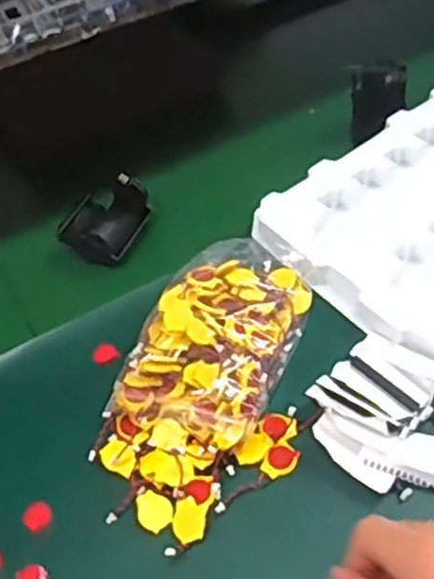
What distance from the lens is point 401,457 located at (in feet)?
1.437

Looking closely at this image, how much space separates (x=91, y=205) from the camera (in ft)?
2.002

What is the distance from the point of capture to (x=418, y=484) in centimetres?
43.2

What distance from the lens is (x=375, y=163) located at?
0.596 metres

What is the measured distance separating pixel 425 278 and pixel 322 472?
0.169 metres

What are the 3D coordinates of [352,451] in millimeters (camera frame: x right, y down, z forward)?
(81, 96, 439)

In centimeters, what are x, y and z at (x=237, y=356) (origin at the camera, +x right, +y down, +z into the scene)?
(1.4, 4.3, 47.7)

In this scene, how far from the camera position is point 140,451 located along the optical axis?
461 mm

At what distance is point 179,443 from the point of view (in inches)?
18.11

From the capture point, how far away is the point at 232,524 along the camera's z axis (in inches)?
17.06

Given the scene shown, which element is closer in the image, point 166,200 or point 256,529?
point 256,529

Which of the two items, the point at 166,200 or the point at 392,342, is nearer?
the point at 392,342

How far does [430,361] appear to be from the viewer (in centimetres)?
47.8

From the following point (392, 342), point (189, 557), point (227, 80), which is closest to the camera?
point (189, 557)

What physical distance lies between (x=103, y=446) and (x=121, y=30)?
1.564 feet

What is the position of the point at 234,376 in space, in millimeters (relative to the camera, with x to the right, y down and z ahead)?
(11, 55, 470)

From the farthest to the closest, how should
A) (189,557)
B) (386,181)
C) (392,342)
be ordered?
(386,181) > (392,342) > (189,557)

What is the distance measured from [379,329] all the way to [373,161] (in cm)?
16.3

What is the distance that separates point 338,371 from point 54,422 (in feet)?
0.612

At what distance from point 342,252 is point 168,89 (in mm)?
283

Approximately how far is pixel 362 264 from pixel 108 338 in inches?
7.61

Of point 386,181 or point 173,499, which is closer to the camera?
point 173,499

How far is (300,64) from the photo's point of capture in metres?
0.742
